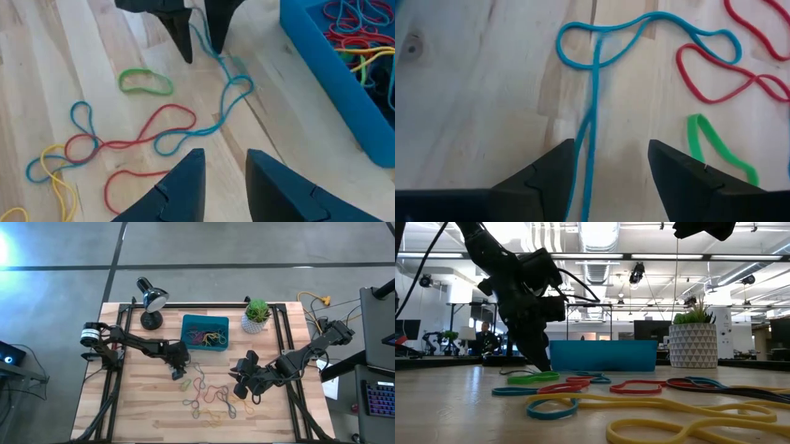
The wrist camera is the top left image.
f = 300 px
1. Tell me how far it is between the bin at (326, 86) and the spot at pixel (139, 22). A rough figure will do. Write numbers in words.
Twenty-six centimetres
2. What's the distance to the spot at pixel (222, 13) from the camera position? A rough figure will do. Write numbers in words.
Thirty-four centimetres
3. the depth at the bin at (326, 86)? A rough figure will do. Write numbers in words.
Thirty-four centimetres
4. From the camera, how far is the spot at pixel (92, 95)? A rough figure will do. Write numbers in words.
Thirty-eight centimetres
